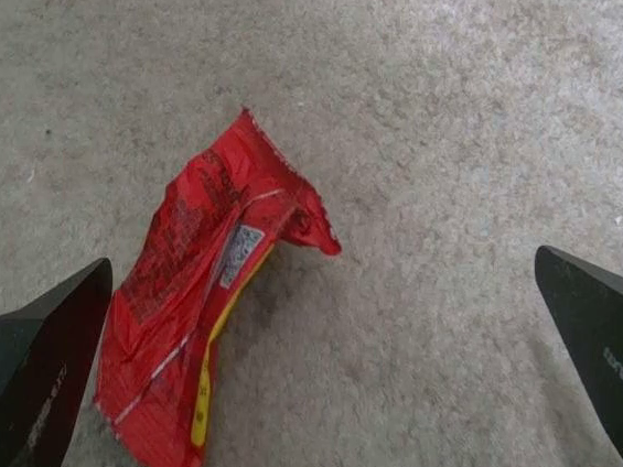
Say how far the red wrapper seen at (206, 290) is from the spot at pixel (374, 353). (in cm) ~4.5 centimeters.
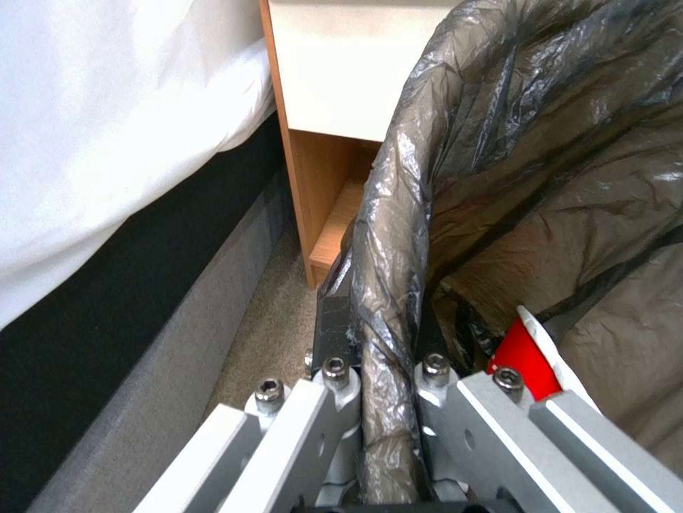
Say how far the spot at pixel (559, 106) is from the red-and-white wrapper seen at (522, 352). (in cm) ~10.9 centimeters.
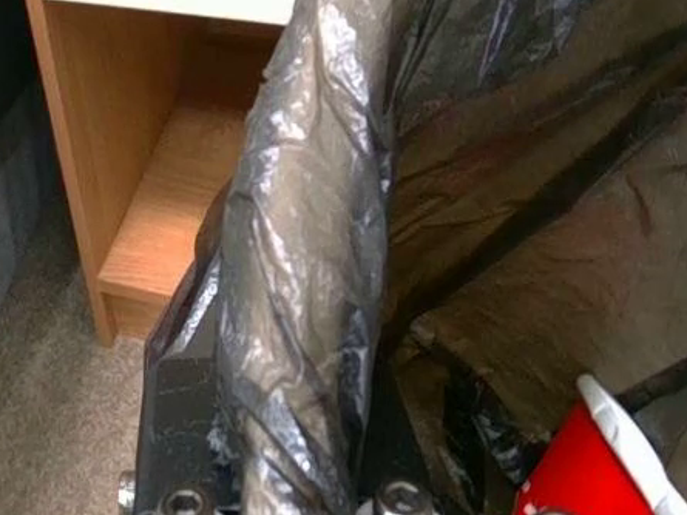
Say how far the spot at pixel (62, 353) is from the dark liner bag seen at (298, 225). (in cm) ~60.0 centimeters.
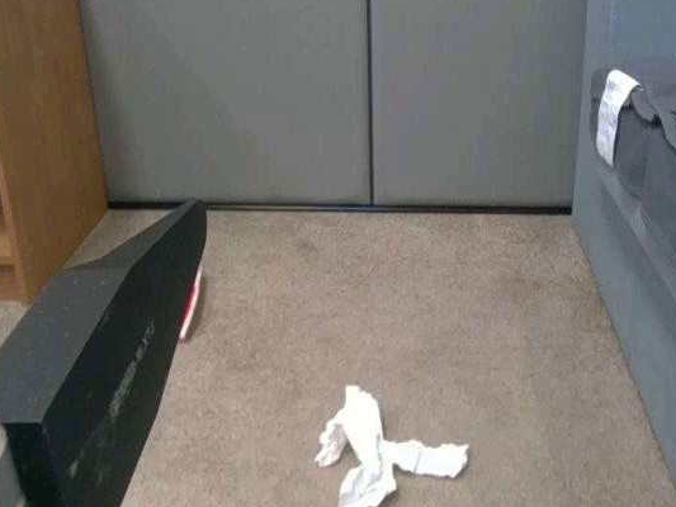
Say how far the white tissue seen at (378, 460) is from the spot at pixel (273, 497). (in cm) ~12.2 centimeters.
